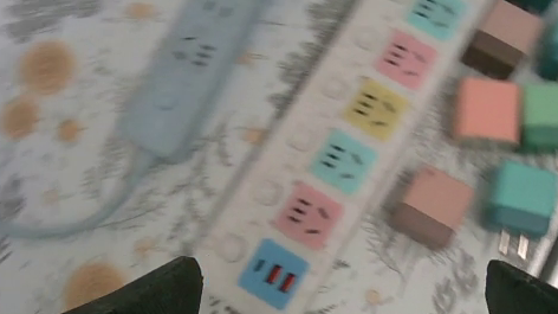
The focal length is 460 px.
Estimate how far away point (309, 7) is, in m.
0.35
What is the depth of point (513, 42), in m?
0.32
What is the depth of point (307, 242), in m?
0.29
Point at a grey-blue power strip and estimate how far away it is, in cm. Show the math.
Location: (195, 47)
Edges: (175, 26), (234, 61)
Size in the image = √((234 - 175)² + (61 - 26)²) = 69 px
True size ≈ 4.8 cm
Depth = focal length × true size / size in the image = 460 × 4.8 / 69 = 32.0 cm
